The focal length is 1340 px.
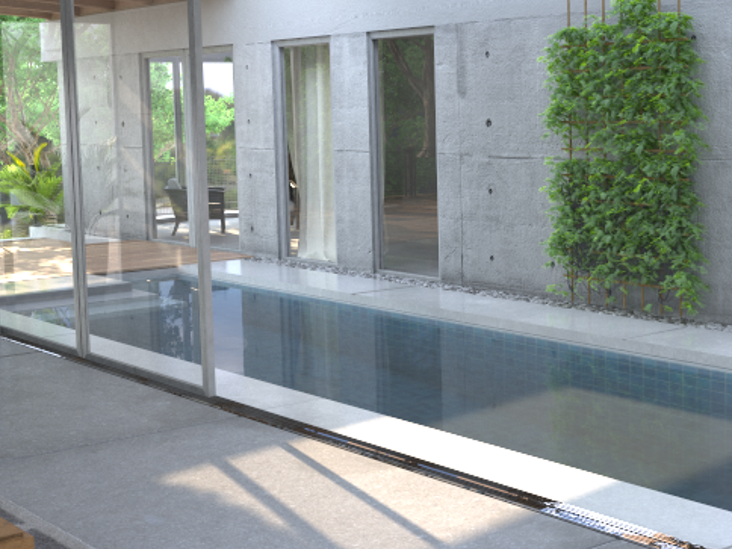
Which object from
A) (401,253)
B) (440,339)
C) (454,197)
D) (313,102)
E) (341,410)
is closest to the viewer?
(341,410)

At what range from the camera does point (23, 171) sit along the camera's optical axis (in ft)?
34.0

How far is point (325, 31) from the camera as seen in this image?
1417 cm

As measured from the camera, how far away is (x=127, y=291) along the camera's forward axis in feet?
29.8

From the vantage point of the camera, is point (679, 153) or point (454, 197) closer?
point (679, 153)

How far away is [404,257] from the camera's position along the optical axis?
44.4ft

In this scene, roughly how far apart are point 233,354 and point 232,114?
21.4 feet

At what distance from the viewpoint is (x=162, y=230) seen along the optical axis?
28.2 ft

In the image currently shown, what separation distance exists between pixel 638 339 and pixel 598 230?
4.53 feet

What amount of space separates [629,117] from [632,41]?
1.96 ft

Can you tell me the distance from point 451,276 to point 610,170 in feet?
8.58

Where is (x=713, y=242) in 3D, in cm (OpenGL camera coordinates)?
(268, 24, -1019)

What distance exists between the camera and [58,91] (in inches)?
382

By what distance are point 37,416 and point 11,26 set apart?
3.64 metres

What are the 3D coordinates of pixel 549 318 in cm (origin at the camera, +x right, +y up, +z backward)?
(148, -35, -1074)

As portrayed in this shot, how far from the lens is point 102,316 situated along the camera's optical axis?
9455 mm

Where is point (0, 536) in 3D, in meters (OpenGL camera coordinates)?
(-1.22, -0.88, -4.63)

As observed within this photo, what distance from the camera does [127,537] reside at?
224 inches

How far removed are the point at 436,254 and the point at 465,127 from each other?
54.0 inches

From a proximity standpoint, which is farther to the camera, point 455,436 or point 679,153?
point 679,153

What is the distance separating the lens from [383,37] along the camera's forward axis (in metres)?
13.4

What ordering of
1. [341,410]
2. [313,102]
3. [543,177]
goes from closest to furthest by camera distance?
1. [341,410]
2. [543,177]
3. [313,102]
